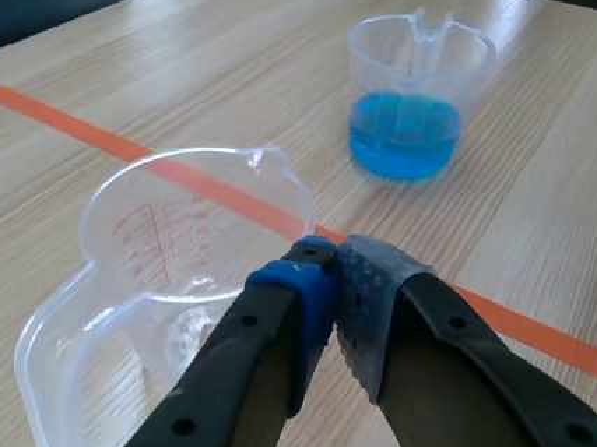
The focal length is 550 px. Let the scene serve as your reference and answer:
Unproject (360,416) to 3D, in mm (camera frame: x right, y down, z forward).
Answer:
(29, 91, 253)

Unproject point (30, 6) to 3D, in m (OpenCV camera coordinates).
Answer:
(-0.282, -0.228, 0.586)

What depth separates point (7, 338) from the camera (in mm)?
275

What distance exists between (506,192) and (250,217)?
0.216m

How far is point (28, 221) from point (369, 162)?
22.9 cm

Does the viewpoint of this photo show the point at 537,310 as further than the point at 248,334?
Yes

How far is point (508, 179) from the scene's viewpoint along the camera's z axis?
40.8 cm

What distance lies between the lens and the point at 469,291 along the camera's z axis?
0.319 m

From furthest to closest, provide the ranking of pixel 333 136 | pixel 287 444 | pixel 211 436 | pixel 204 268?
pixel 333 136 > pixel 204 268 > pixel 287 444 > pixel 211 436

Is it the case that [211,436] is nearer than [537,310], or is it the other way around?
[211,436]

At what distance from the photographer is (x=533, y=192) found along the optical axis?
39.7 cm

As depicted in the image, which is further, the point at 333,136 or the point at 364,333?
the point at 333,136

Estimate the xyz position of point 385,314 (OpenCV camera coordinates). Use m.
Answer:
(0.016, 0.017, 0.098)

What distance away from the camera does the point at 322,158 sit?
0.417 m

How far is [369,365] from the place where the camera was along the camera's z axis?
0.345ft

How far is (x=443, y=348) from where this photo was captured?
79mm

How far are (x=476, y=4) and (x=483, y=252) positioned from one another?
0.455 metres

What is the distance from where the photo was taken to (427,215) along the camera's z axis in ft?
1.218

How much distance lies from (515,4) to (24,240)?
62.8 cm

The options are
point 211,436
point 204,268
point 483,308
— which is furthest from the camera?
point 483,308

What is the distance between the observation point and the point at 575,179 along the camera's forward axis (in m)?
0.412

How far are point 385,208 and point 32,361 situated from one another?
0.249 m

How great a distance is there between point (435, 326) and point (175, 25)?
0.579 meters
